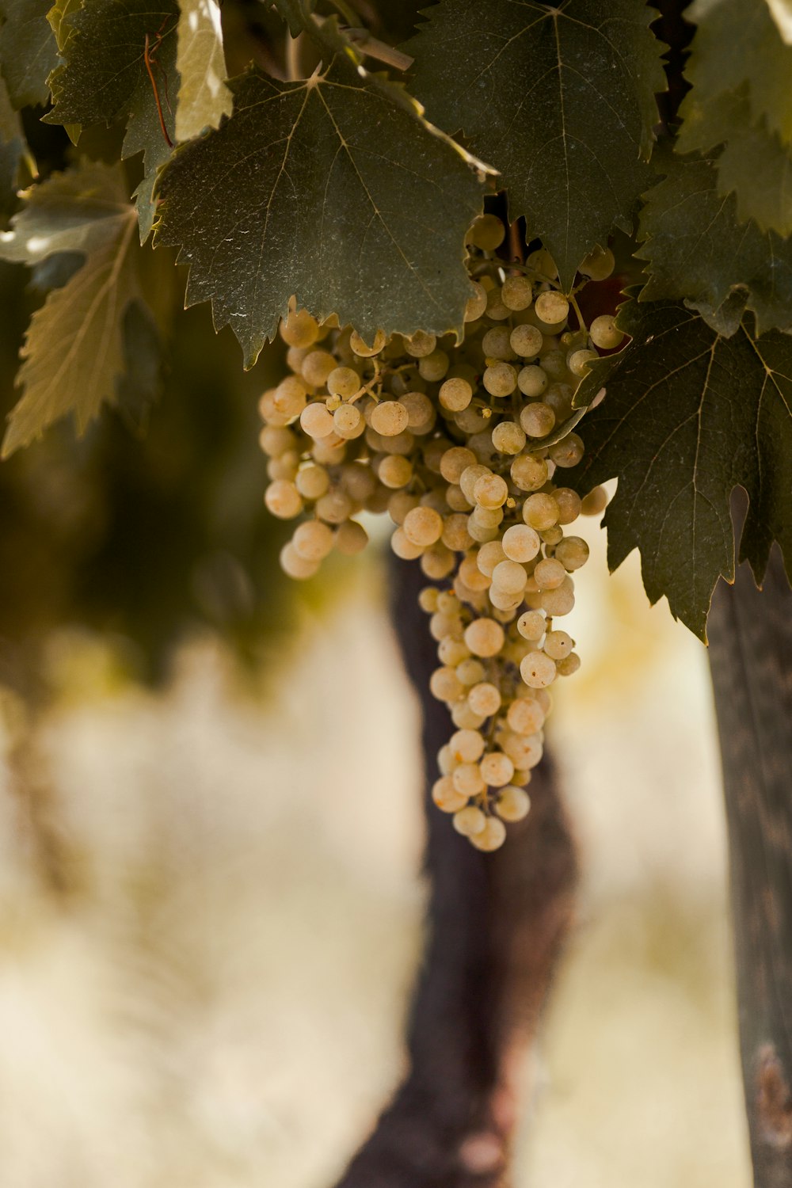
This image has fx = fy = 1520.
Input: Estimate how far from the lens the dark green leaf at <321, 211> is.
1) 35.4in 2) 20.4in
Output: 2) 20.4in
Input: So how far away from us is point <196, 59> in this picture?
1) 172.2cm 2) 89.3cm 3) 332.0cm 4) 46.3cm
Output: 4) 46.3cm
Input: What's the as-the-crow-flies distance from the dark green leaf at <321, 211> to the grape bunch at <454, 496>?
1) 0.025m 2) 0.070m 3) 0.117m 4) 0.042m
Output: 3) 0.117m
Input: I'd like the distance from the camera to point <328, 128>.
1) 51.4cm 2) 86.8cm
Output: 1) 51.4cm
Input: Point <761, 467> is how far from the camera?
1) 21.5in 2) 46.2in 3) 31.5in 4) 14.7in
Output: 1) 21.5in
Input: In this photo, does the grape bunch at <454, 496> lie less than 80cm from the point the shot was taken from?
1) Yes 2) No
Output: 1) Yes
